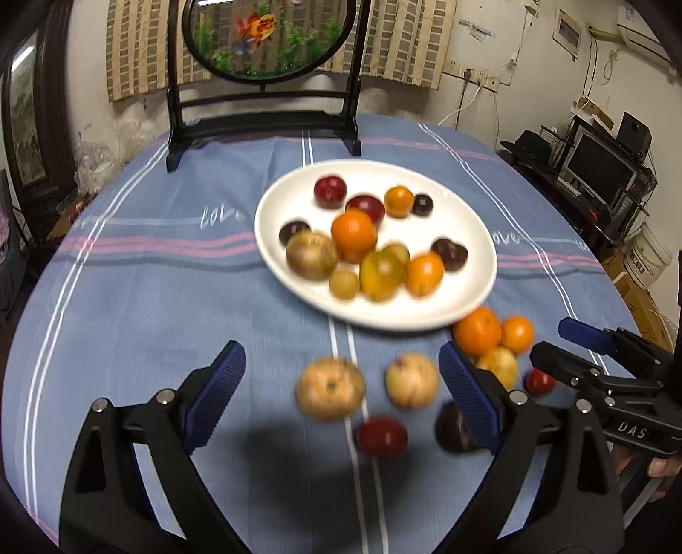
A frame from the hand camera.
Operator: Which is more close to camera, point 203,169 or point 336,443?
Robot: Between point 203,169 and point 336,443, the one that comes first in depth is point 336,443.
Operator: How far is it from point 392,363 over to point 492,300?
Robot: The vector from point 392,363 to point 492,300 has a length of 136 mm.
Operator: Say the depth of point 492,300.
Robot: The distance from the camera to point 492,300 is 240 mm.
